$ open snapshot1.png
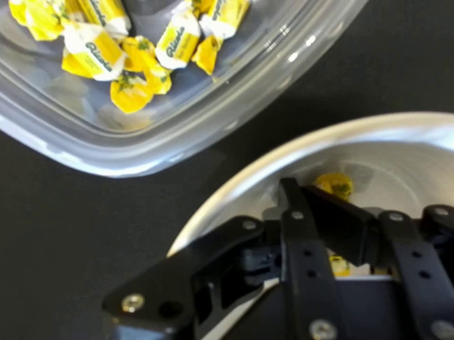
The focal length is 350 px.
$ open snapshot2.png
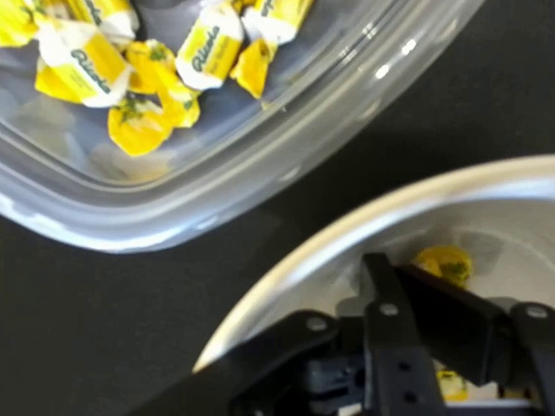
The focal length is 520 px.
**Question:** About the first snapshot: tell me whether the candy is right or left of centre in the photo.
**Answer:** Left

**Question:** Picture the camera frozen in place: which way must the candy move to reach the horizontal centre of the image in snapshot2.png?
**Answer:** Right

